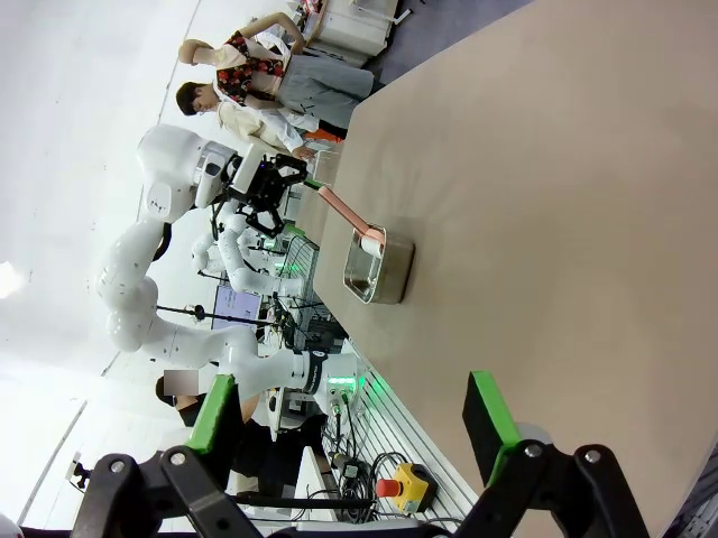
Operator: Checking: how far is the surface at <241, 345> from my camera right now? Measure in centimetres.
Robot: The camera is separated from the surface at <241, 345> by 106 centimeters.
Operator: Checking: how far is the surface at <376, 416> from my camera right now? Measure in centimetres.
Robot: The camera is separated from the surface at <376, 416> by 101 centimeters.
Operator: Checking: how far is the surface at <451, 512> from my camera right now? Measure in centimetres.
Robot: The camera is separated from the surface at <451, 512> by 64 centimeters.
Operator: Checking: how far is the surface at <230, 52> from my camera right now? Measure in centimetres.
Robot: The camera is separated from the surface at <230, 52> by 189 centimeters.
